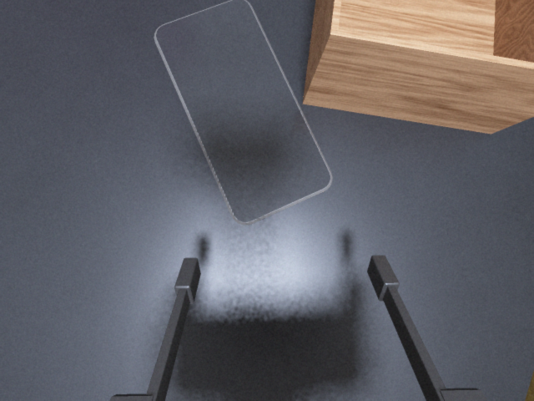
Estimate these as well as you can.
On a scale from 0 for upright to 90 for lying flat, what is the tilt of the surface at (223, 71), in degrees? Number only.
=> 90
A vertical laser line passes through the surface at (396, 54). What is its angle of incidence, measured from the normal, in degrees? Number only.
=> 90
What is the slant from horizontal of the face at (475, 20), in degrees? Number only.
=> 0
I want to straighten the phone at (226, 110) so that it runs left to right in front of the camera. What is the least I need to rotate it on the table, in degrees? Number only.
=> 66
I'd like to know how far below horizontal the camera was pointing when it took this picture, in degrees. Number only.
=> 83
